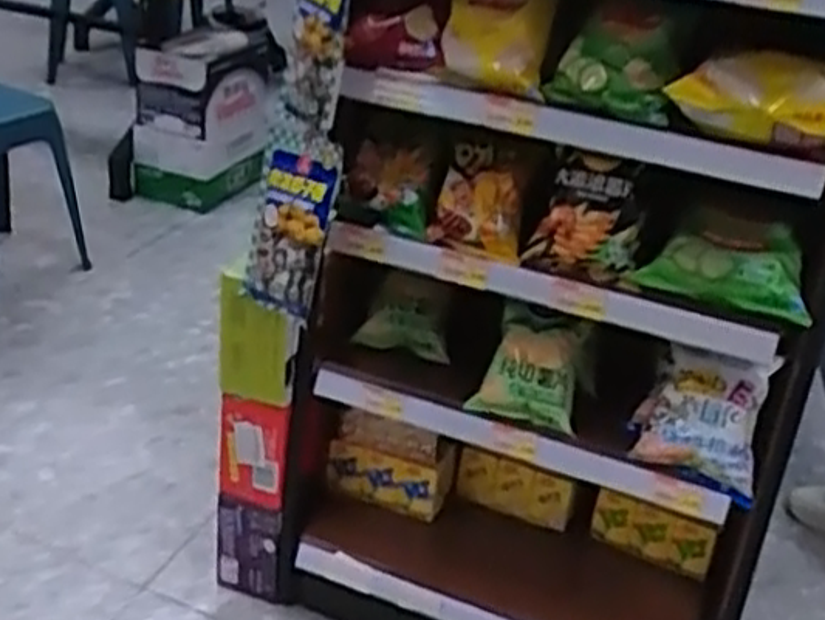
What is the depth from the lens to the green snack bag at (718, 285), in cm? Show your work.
Opposite edges: (625, 275), (812, 321)
Actual size across the view ≈ 25.8 cm
Size in the image = √((812 - 625)² + (321 - 275)²) = 193 px
Focal length ≈ 1030 px
Distance = focal length × actual size / size in the image = 1030 × 25.8 / 193 = 137.7 cm
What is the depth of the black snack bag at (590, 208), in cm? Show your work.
Opposite edges: (606, 155), (574, 279)
Actual size across the view ≈ 17.7 cm
Size in the image = √((606 - 574)² + (279 - 155)²) = 128 px
Distance = focal length × actual size / size in the image = 1030 × 17.7 / 128 = 142.4 cm
